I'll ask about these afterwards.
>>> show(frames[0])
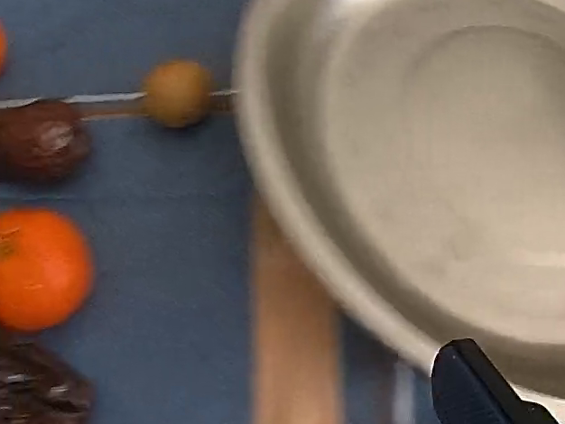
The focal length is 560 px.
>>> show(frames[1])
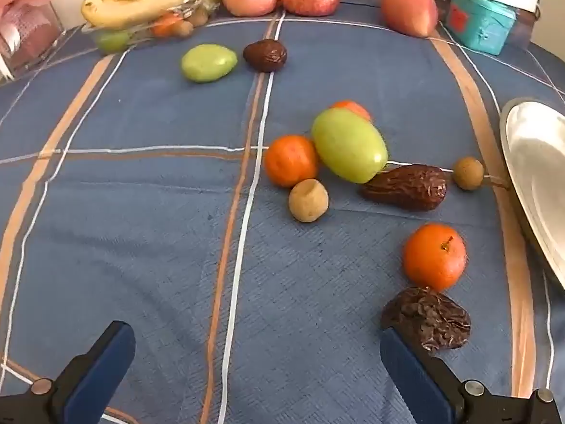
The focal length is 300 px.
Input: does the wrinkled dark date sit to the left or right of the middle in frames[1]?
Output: Right
